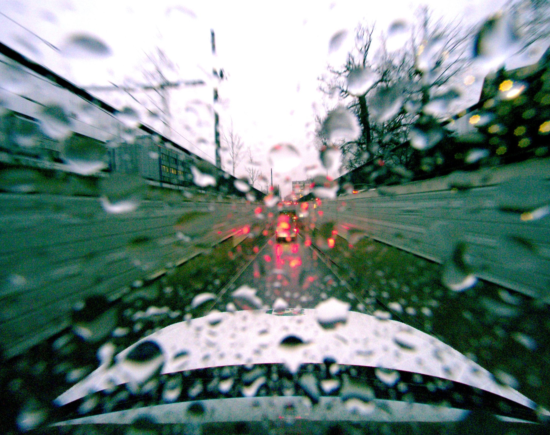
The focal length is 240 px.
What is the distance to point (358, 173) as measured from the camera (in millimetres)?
9333

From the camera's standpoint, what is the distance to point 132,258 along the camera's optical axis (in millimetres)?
3329

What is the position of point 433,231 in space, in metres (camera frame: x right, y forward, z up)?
(2.91, 4.24, -0.25)

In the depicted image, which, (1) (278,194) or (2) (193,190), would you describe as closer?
(2) (193,190)

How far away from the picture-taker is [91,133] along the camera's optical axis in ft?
9.77

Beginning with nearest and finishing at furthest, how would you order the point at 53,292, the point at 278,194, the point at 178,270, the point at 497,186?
the point at 53,292, the point at 497,186, the point at 178,270, the point at 278,194

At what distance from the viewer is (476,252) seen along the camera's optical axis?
3.28m

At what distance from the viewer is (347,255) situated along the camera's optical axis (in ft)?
33.5

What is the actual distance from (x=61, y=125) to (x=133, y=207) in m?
1.18

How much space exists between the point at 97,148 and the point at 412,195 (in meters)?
5.53

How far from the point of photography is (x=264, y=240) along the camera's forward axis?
58.2 feet

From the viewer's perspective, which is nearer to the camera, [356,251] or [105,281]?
[105,281]

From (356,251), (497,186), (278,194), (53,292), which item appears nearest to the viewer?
(53,292)

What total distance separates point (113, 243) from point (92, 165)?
976 mm

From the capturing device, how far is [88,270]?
8.52 feet

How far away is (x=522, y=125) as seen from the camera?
278 centimetres

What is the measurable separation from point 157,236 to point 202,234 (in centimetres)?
209

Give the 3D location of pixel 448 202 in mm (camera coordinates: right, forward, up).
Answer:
(2867, 3831, 249)

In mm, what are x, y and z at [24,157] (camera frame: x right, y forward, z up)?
(-2171, 2127, 514)

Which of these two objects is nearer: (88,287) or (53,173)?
(53,173)

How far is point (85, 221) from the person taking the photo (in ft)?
8.51

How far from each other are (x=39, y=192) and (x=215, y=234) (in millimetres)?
5068

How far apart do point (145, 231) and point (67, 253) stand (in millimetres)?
1301
